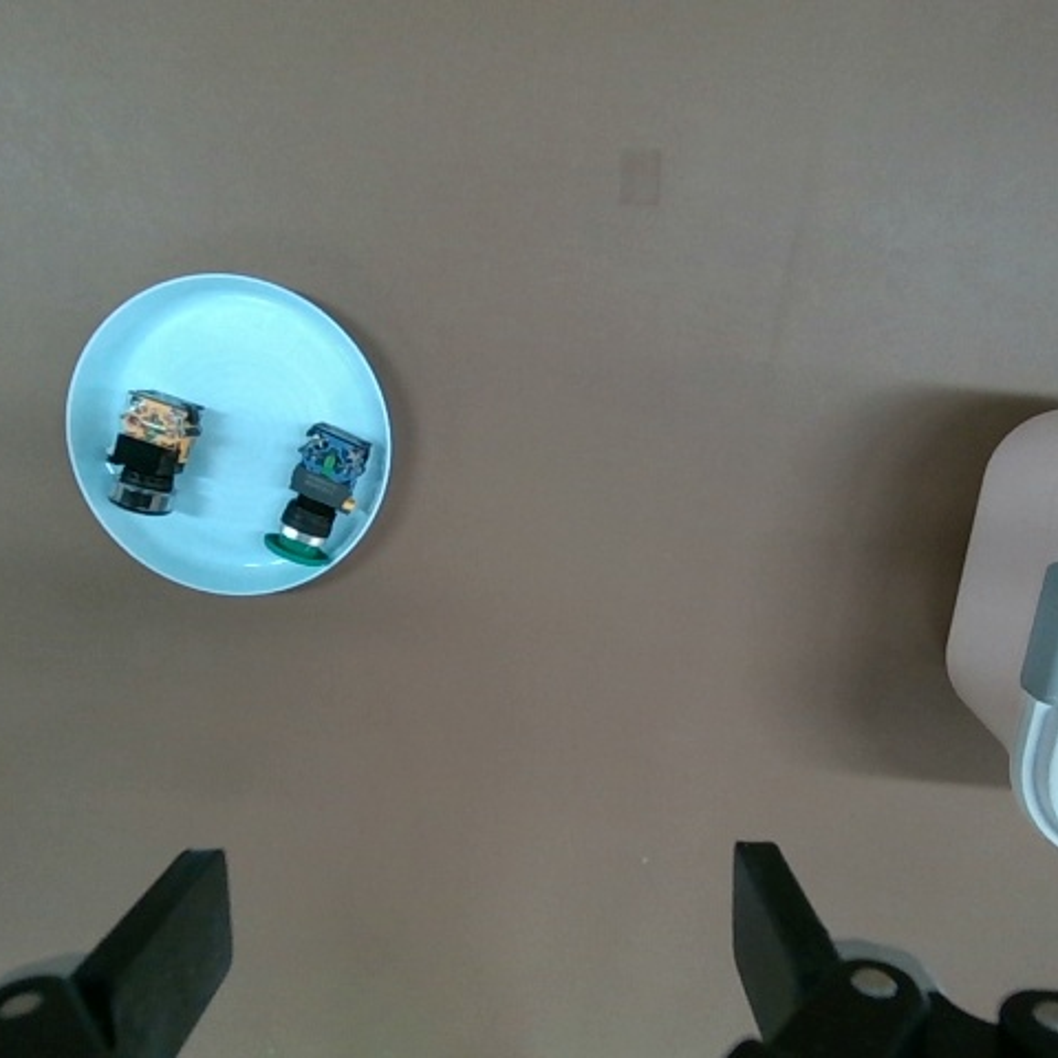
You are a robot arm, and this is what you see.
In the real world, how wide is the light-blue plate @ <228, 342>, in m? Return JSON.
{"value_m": 0.18}
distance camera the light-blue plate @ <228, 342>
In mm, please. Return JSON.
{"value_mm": 490}
